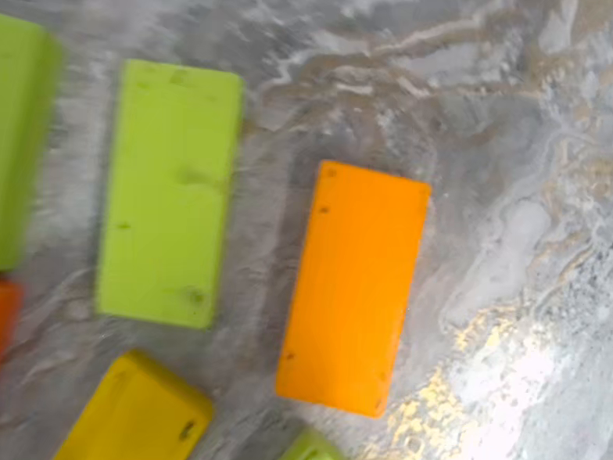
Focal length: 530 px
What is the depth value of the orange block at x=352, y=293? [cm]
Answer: approximately 13.1 centimeters
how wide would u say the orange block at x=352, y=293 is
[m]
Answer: approximately 0.028 meters
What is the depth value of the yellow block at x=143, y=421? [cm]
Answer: approximately 13.3 centimeters
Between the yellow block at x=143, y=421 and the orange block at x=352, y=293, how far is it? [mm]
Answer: approximately 61 millimeters
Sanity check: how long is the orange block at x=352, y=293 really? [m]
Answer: approximately 0.056 meters
